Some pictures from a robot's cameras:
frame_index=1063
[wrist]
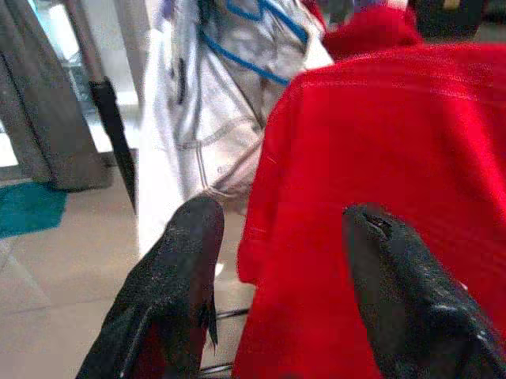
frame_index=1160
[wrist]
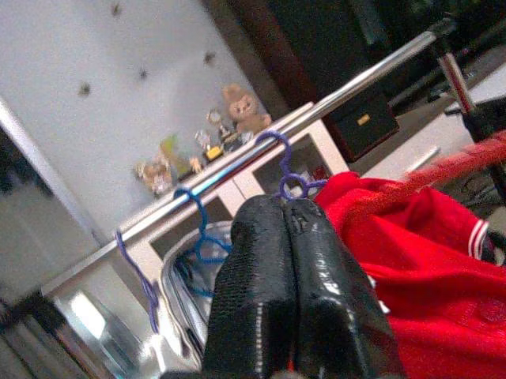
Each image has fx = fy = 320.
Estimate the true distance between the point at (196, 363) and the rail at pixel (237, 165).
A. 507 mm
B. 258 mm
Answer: B. 258 mm
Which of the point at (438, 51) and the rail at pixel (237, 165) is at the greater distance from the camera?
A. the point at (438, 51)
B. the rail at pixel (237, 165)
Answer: A. the point at (438, 51)
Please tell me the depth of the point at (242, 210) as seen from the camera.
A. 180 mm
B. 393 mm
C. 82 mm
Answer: C. 82 mm
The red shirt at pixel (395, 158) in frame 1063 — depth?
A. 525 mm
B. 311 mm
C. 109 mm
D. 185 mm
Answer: D. 185 mm
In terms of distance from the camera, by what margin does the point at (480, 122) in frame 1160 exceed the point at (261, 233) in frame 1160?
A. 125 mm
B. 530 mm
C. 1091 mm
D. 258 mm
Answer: B. 530 mm
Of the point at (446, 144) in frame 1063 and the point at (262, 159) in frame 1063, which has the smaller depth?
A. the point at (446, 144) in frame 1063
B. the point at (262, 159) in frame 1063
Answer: A. the point at (446, 144) in frame 1063
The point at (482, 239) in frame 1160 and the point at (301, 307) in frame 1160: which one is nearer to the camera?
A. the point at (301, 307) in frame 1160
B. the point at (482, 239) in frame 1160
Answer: A. the point at (301, 307) in frame 1160
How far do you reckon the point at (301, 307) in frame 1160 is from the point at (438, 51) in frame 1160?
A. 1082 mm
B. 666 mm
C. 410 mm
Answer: B. 666 mm
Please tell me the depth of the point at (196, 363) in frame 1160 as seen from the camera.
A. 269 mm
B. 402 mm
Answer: B. 402 mm
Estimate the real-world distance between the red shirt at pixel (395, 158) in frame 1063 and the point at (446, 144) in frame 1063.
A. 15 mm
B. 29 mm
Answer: B. 29 mm
